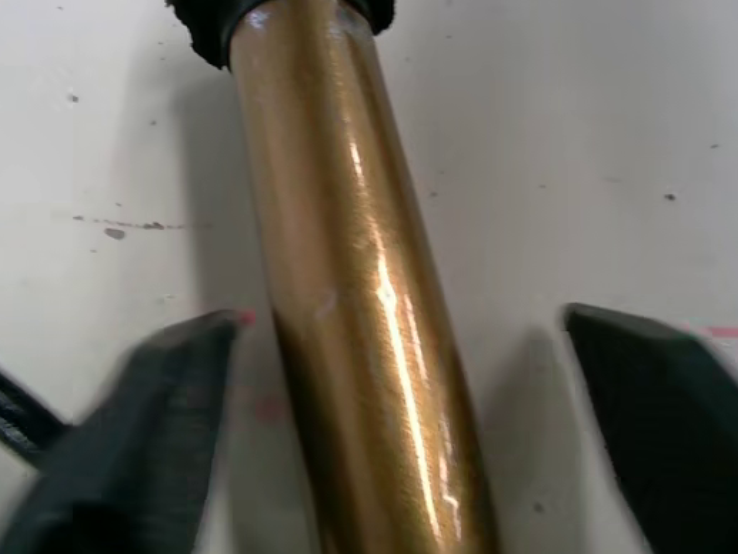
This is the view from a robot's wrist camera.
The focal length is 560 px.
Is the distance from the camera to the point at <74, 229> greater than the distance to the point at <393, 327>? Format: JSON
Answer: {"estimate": true}
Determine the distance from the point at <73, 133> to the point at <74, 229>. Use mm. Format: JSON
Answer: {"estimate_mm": 24}
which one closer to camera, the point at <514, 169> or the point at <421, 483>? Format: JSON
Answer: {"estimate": "point at <421, 483>"}
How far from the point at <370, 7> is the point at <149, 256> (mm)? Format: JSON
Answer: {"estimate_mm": 64}
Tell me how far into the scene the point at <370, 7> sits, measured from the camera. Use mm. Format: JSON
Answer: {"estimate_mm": 104}
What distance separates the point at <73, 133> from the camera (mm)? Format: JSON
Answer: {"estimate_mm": 121}
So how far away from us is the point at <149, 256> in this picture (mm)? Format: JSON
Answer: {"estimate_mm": 111}
